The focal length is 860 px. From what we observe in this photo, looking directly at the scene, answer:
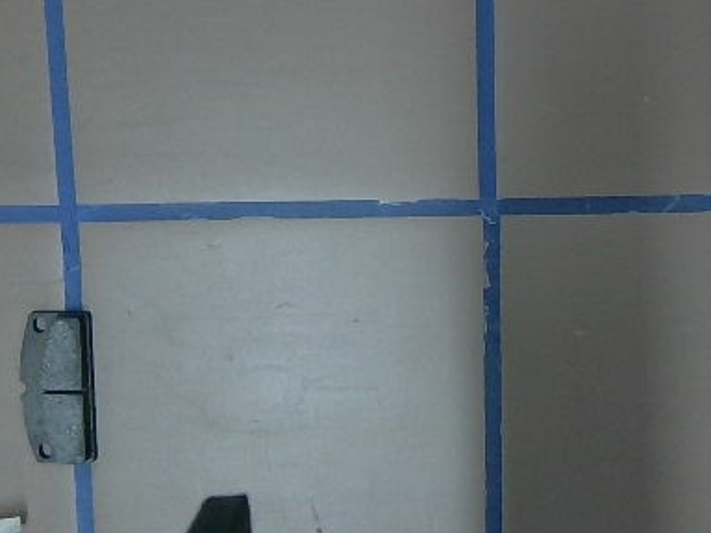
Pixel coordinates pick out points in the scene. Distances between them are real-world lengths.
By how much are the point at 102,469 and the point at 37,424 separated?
0.148 ft

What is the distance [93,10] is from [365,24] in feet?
0.496

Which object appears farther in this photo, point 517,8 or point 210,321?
point 210,321

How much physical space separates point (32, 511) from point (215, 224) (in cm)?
20.4

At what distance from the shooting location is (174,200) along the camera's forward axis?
0.499 meters

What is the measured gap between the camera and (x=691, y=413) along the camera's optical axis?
49.1cm

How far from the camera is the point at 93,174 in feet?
1.644

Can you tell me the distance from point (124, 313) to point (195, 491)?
0.113m

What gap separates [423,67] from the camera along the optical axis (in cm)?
47.2

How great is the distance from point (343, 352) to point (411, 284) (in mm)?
57

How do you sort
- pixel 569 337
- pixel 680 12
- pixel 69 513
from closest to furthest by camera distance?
pixel 680 12
pixel 569 337
pixel 69 513

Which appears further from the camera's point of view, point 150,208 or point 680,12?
point 150,208

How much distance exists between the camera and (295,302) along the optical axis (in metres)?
0.503

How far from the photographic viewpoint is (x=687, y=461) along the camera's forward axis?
1.629 ft

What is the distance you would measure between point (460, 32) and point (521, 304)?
158 millimetres

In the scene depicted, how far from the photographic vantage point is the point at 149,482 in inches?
20.85

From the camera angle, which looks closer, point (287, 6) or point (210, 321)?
point (287, 6)

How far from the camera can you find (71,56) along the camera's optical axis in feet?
1.609

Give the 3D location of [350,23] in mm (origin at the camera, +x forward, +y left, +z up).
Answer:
(472, 3, 135)

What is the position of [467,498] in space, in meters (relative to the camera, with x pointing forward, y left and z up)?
(0.513, -0.066, -0.136)

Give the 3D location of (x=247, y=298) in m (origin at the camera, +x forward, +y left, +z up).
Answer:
(0.505, 0.062, -0.018)

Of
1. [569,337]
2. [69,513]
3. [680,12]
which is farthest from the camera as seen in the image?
[69,513]

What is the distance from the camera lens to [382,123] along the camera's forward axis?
1.574ft
